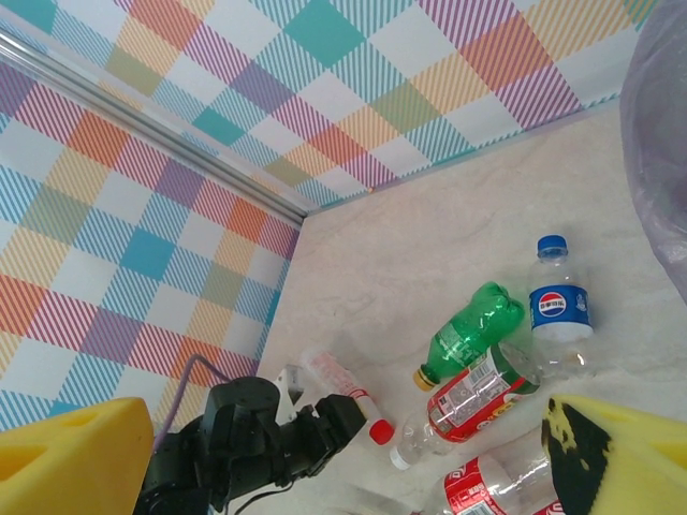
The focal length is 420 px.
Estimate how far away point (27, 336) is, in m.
0.715
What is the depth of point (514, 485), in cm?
40.5
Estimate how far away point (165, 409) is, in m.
0.840
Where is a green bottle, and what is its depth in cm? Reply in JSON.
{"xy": [492, 315], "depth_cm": 48.3}
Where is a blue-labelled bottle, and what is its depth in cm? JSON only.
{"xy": [559, 300], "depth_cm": 42.5}
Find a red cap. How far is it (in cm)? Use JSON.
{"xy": [382, 429], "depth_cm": 56.4}
